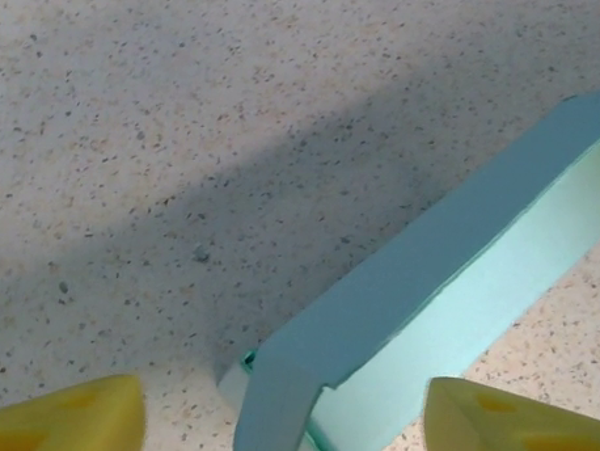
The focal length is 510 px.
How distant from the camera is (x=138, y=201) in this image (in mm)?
247

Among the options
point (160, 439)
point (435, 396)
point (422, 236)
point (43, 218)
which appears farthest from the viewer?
point (43, 218)

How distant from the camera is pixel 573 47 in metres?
0.343

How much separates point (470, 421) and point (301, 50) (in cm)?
26.1

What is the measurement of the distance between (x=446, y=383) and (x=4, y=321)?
0.662ft

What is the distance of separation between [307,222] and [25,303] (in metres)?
0.137

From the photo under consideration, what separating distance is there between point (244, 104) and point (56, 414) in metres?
0.226

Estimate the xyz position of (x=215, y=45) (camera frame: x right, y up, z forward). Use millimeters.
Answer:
(-49, 103, 288)

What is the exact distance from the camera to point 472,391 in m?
0.083

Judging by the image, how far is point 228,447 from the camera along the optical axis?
0.218 meters

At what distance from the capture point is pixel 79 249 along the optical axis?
0.234 m

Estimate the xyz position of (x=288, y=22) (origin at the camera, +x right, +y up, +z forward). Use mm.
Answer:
(-7, 122, 304)

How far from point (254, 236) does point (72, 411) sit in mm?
180

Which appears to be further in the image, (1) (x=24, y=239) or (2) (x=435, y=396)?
(1) (x=24, y=239)

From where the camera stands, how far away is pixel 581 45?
0.345 meters

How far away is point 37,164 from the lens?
0.800ft

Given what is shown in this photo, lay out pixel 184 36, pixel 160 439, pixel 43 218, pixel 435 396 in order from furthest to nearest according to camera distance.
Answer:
pixel 184 36 > pixel 43 218 > pixel 160 439 > pixel 435 396

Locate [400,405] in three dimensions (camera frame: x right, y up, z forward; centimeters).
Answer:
(2.7, -4.9, 14.0)

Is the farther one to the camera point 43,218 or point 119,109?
point 119,109

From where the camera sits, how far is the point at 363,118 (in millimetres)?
290

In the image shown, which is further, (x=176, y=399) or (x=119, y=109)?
(x=119, y=109)

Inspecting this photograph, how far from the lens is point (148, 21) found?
0.936 ft

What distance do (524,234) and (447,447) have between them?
10.0 centimetres
